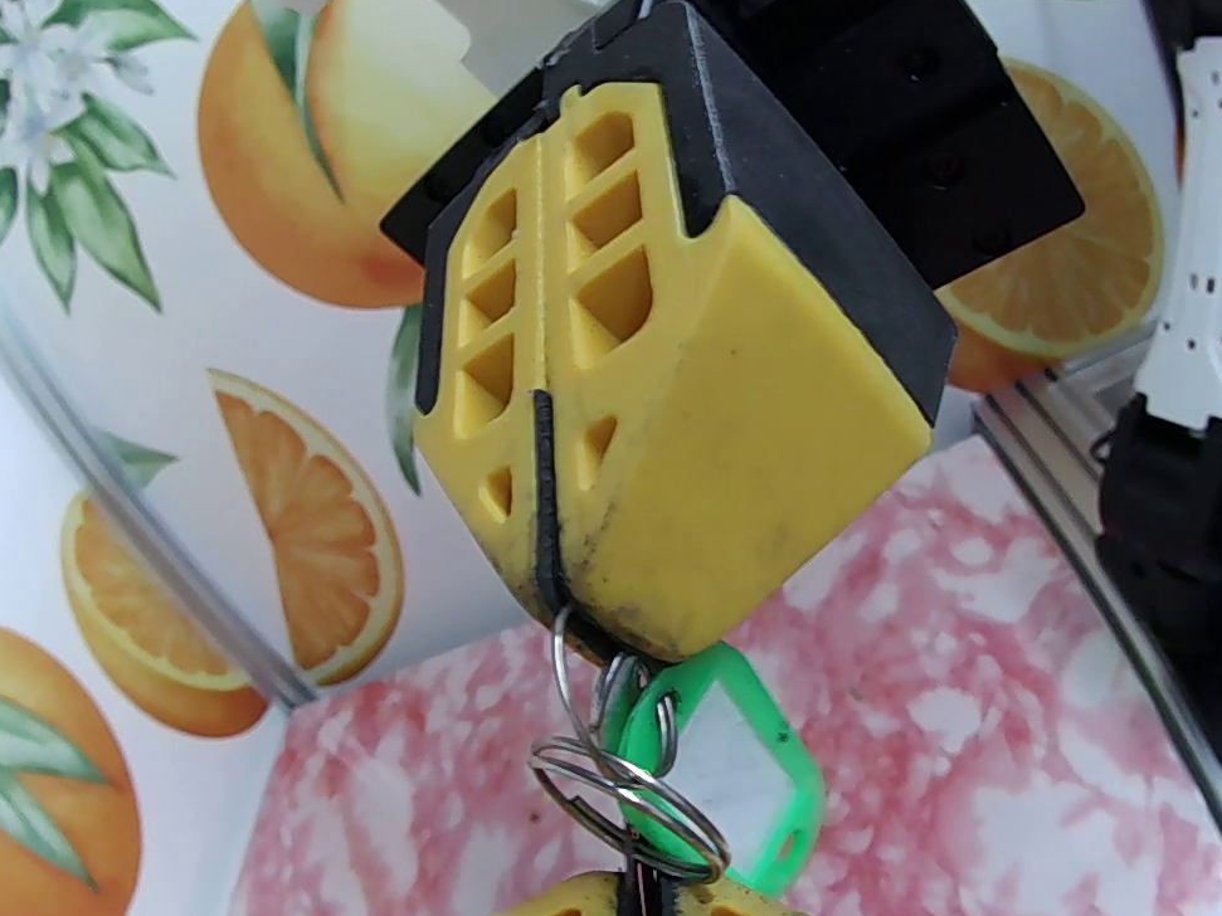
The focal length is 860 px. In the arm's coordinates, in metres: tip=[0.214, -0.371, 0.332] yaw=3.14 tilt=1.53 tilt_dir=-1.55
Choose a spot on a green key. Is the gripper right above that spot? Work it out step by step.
Green key: pixel (745, 766)
Spot straight below the gripper: below the picture
Error right in the picture ≈ 0.022 m
Error up in the picture ≈ 0.004 m
Picture right, in the arm's axes = (cos(yaw), sin(yaw)) = (cos(3.14), sin(3.14)) = (-1.000, 0.002)
Picture up, in the arm's axes = (-sin(yaw), cos(yaw)) = (-0.002, -1.000)
Move = error right × picture right + error up × picture up = 0.022 × (-1.000, 0.002) + 0.004 × (-0.002, -1.000) = (-0.022, -0.004) m
Target = tip + move = (0.214, -0.371) + (-0.022, -0.004) = (0.192, -0.375) m
Distance to move = √((-0.022)² + (-0.004)²) = 0.022 m
Lined up (within 0.02 m)? 0.022 ≥ 0.02, so no
